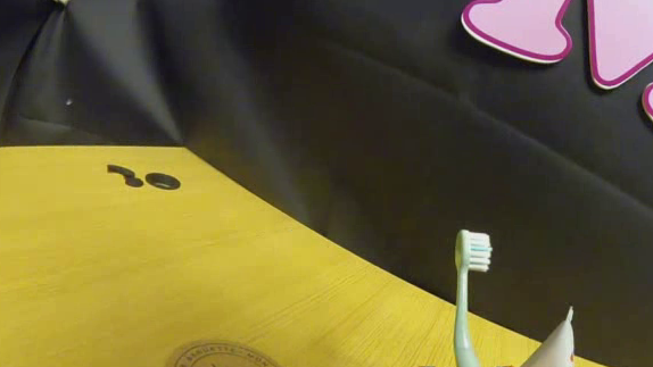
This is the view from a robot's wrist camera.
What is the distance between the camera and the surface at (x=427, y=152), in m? Roughly 0.402 meters.
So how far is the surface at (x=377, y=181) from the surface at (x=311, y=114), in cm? The distance is about 13.8 centimeters.
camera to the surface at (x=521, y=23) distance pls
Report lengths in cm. Looks like 30.2 centimeters.
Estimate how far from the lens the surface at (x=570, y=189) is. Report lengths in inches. Approximately 12.4 inches.
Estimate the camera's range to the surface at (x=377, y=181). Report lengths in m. The surface at (x=377, y=181) sits about 0.457 meters away.
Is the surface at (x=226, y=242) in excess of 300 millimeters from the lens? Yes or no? Yes
